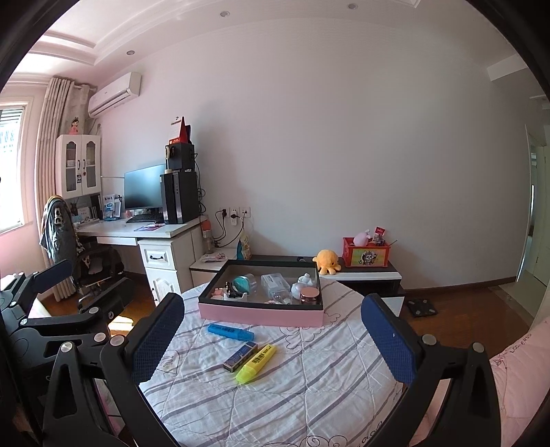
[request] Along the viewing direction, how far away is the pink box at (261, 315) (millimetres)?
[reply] It's about 439 millimetres away.
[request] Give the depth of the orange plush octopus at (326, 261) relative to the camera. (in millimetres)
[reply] Its depth is about 1362 millimetres.
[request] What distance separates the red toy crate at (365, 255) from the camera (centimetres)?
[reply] Looks like 139.5 centimetres.
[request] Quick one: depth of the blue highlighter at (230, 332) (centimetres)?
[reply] It's roughly 40.1 centimetres from the lens.
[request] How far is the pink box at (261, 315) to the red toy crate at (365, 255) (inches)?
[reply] Roughly 46.5 inches in a straight line.
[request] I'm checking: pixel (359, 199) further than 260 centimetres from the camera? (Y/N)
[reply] N
